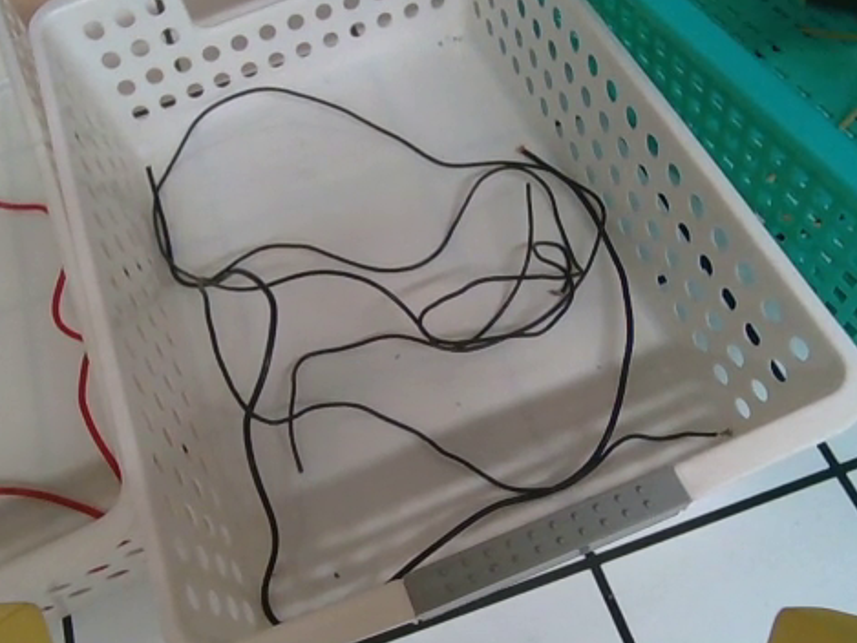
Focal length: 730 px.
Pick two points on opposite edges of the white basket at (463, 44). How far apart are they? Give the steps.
Actual size ≈ 20.7 cm
Edges: (98, 364), (683, 130)
Size in the image = √((683 - 98)² + (364 - 130)²) = 630 px
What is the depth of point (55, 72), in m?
0.300
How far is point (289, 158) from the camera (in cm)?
36.1
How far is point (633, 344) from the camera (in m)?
0.292
